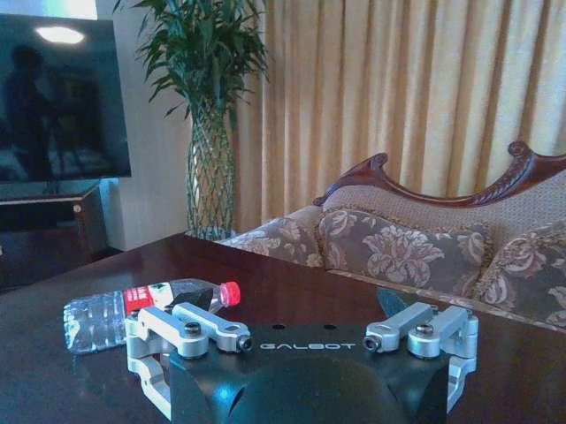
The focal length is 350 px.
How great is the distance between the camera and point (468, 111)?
6.174ft

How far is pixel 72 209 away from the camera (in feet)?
7.16

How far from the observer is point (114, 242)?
8.872 feet

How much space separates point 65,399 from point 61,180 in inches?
88.20

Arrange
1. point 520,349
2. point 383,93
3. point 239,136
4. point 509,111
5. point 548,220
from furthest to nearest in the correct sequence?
point 239,136
point 383,93
point 509,111
point 548,220
point 520,349

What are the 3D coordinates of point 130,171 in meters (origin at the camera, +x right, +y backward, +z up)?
(-0.990, -2.295, 0.280)

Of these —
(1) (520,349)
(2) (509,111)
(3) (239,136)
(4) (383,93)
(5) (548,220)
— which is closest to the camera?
(1) (520,349)

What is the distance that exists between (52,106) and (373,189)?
190.4cm

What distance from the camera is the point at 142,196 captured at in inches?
106.66

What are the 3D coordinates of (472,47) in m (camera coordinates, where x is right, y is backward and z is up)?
(1.014, -1.807, 0.876)

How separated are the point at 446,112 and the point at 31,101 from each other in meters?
2.37

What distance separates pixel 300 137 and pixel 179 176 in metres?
1.13

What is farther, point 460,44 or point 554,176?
point 460,44

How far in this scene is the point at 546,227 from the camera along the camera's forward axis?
1.21 meters

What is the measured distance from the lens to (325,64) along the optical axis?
2260 mm

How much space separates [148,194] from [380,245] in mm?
1975

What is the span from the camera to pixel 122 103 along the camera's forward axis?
7.108ft

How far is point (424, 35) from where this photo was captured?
6.274 ft

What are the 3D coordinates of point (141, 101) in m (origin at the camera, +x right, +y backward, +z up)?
(-1.027, -2.576, 0.843)

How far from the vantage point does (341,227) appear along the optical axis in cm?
153.5

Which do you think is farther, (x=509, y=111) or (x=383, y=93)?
(x=383, y=93)

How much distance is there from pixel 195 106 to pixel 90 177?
85.2cm

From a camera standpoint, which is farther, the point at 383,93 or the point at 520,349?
the point at 383,93
